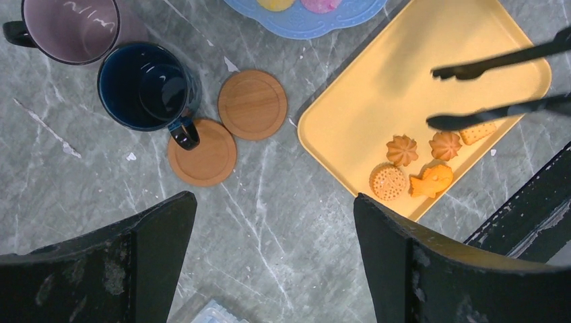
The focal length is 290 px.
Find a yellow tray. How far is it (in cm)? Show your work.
Location: (377, 103)
Opposite edges: (311, 153), (516, 23)
Apparent size = sqrt((516 - 311)^2 + (153 - 23)^2) = 243 px
Physical size: about 31.7 cm
Depth = focal length * physical size / apparent size = 290 * 31.7 / 243 = 37.8 cm
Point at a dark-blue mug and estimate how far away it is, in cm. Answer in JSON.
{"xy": [147, 85], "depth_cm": 36.6}
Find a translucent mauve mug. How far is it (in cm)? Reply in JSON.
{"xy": [78, 28], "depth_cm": 33.6}
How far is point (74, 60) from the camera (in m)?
0.288
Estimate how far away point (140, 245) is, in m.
0.093
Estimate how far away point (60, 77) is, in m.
0.363
